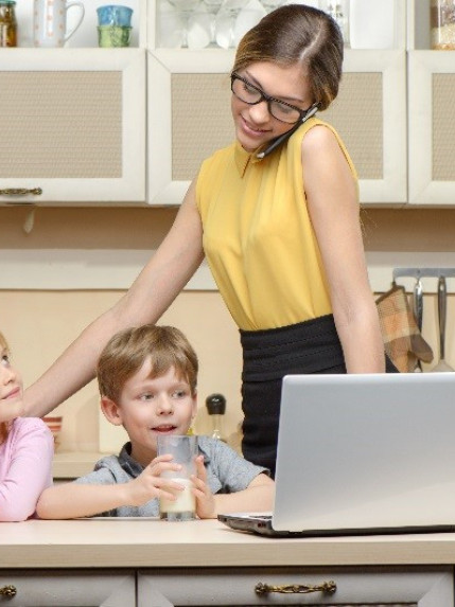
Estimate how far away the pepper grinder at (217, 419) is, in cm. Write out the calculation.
Opposite edges: (216, 393), (215, 438)
Real size ≈ 12.2 cm
Apparent size = √((216 − 215)² + (438 − 393)²) = 45 px
Focal length ≈ 2110 px
Distance from the camera = focal length × real size ÷ apparent size = 2110 × 12.2 ÷ 45 = 572.0 cm
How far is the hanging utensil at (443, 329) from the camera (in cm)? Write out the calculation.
Opposite edges: (443, 276), (443, 371)
Real size ≈ 26.3 cm
Apparent size = 371 − 276 = 95 px
Distance from the camera = focal length × real size ÷ apparent size = 2110 × 26.3 ÷ 95 = 584.1 cm
